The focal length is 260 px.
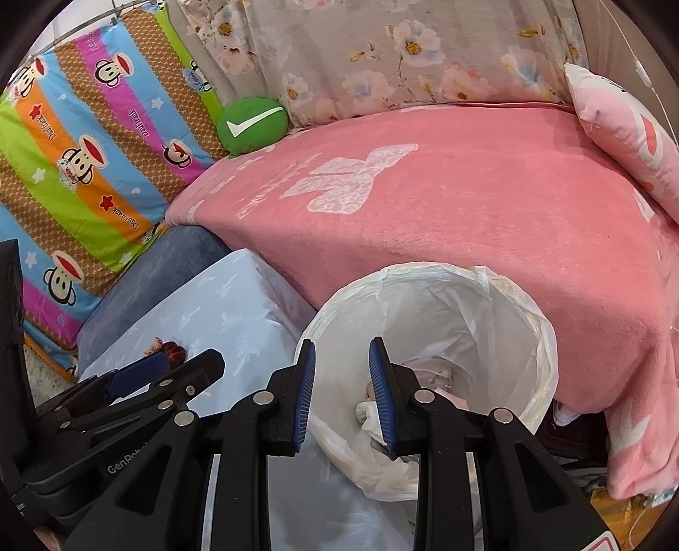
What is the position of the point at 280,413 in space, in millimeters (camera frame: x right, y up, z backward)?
(-20, -41, -76)

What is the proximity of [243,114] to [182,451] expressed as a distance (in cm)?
133.4

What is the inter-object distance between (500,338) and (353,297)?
183 mm

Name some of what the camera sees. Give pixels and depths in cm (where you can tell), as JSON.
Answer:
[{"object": "lined trash bin", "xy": [429, 297], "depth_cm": 32.1}, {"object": "striped monkey sheet", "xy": [85, 140]}]

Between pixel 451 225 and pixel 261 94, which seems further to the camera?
pixel 261 94

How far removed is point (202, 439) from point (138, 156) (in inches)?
46.70

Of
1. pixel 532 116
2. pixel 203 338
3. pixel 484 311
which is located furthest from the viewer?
pixel 532 116

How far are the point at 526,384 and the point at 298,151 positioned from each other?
2.696 feet

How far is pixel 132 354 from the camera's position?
0.410m

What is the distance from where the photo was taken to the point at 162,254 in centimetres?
76.8

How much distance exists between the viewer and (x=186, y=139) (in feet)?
2.957

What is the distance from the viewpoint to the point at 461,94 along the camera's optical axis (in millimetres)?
602

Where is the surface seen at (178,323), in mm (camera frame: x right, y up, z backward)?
(-305, -72, -421)

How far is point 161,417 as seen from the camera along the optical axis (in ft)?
0.223

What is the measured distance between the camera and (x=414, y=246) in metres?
0.302

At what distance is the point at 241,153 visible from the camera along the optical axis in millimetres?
1091

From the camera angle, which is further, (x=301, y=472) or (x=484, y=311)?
(x=484, y=311)

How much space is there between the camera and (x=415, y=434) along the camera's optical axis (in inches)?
2.61
